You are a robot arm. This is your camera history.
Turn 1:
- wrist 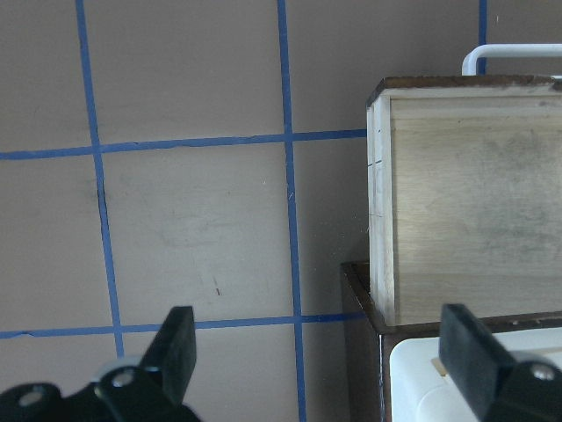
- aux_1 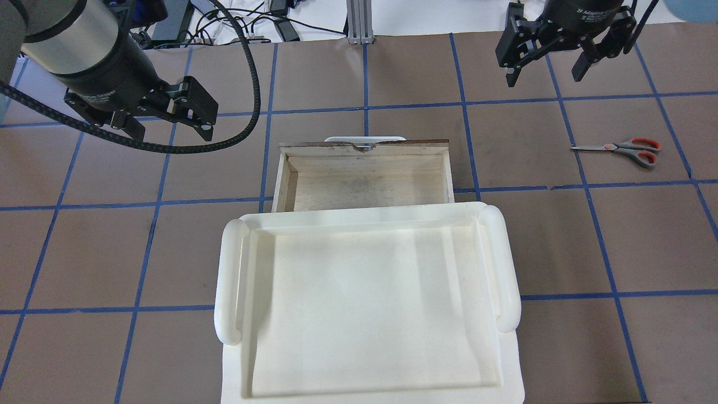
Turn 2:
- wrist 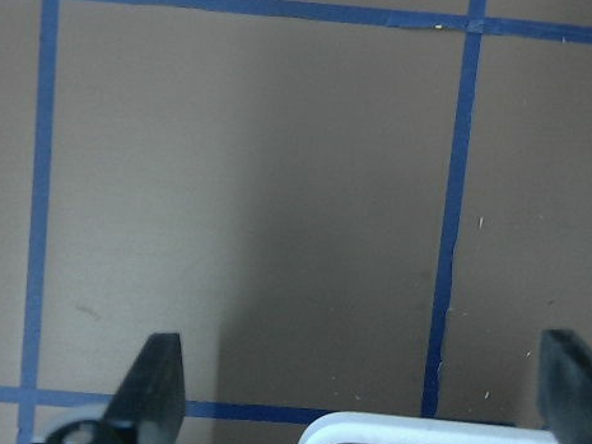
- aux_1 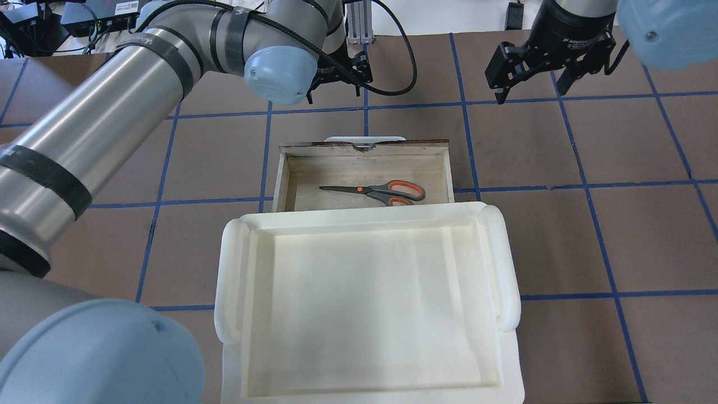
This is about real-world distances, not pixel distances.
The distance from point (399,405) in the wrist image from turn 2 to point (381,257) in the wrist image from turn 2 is 9.1 cm.
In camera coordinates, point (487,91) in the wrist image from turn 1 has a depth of 34.2 cm.
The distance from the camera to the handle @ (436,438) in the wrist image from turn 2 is 21.7 cm.
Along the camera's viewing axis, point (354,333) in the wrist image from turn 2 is 35.8 cm out.
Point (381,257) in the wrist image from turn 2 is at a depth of 35.2 cm.
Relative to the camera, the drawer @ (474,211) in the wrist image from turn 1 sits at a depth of 40.0 cm.
